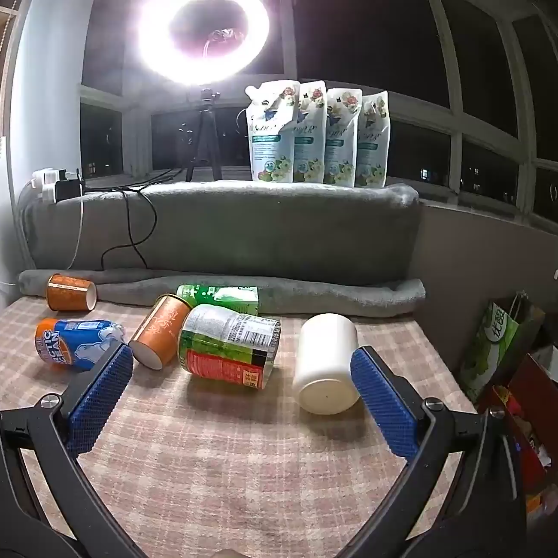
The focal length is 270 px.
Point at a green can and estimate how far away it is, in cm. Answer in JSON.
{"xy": [239, 299], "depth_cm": 36.2}
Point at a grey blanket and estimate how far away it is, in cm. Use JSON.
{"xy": [136, 287], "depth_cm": 43.7}
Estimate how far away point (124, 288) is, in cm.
44.1
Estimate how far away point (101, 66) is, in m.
0.724
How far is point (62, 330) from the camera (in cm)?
27.5
